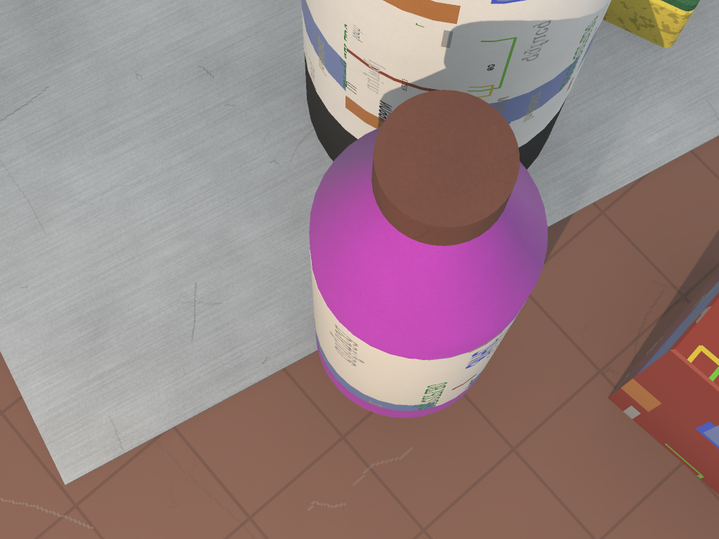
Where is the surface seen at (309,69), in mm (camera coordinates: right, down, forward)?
(-16, -62, 383)

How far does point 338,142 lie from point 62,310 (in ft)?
0.35

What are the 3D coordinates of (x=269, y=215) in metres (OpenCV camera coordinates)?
(-0.030, -0.018, 0.416)

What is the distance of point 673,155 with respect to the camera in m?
0.42

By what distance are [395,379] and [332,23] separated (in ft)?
0.32

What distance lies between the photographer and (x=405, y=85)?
12.86 inches

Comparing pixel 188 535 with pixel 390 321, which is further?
pixel 188 535

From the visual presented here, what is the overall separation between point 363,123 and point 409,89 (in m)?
0.04

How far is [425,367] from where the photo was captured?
0.31 meters

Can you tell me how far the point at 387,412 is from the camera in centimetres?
39.0

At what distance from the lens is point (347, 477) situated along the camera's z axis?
0.39m

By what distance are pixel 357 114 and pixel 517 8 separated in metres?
0.09

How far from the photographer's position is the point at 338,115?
1.238 feet

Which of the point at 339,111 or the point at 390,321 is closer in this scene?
the point at 390,321

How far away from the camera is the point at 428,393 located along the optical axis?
13.95 inches

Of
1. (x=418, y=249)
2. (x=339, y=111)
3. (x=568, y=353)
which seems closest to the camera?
(x=418, y=249)

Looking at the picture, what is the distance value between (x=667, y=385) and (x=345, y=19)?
0.455ft

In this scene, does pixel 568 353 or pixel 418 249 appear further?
pixel 568 353

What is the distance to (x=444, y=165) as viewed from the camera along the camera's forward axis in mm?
250

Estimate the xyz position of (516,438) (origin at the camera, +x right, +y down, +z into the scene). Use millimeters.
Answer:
(51, 55, 398)

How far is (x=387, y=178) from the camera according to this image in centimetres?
24.9

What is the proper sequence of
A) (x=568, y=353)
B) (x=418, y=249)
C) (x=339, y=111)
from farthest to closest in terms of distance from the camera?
1. (x=568, y=353)
2. (x=339, y=111)
3. (x=418, y=249)

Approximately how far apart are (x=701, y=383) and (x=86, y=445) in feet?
0.63
